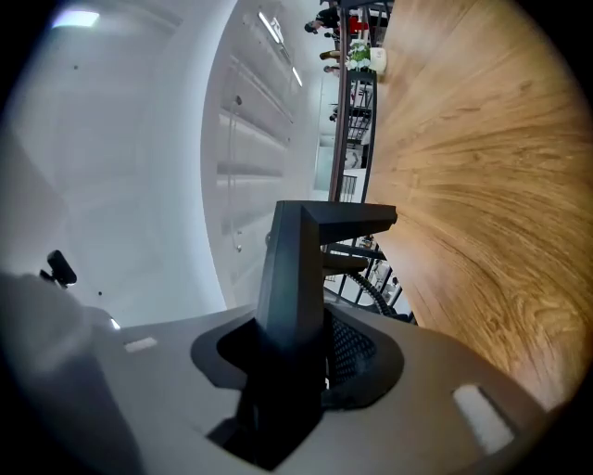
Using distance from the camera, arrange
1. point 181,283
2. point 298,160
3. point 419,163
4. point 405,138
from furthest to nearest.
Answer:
point 298,160 → point 181,283 → point 405,138 → point 419,163

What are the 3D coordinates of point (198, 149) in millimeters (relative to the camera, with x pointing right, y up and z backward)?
(-954, 849, -1054)

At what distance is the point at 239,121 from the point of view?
9.235ft

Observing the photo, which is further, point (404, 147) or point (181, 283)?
point (181, 283)

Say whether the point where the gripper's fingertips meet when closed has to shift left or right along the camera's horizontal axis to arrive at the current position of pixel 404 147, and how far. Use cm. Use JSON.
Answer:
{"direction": "right", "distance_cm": 33.3}

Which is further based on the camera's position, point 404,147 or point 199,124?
point 199,124

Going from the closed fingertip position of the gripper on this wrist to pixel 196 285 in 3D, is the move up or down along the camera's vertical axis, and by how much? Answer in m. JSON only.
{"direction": "down", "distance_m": 0.710}

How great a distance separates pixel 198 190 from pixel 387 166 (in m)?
1.580

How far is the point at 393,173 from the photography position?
41.2 cm

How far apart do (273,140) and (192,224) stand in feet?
15.445

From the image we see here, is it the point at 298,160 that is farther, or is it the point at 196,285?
the point at 298,160

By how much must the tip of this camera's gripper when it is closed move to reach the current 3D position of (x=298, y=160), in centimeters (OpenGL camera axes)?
(6.9, 362.8, -584.6)

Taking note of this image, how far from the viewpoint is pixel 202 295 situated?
197.6 centimetres

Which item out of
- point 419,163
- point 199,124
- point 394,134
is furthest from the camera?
point 199,124

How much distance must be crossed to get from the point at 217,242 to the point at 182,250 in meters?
0.667

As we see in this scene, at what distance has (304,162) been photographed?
602.3cm

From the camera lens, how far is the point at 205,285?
182.2 centimetres

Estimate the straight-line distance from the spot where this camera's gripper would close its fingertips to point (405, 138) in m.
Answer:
0.529

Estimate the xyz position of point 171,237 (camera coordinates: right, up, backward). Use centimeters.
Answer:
(-176.5, -0.4, -157.7)

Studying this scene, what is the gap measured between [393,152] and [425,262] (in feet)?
1.429

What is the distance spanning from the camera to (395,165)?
39.4 centimetres

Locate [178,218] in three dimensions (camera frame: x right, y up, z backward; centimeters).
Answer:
(-152.4, 24.5, -146.4)

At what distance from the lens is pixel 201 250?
1.544m

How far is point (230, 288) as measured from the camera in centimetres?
194.4

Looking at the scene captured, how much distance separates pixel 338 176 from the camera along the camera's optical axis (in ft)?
2.803

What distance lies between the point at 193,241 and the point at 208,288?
2.519 feet

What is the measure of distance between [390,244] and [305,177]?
21.780ft
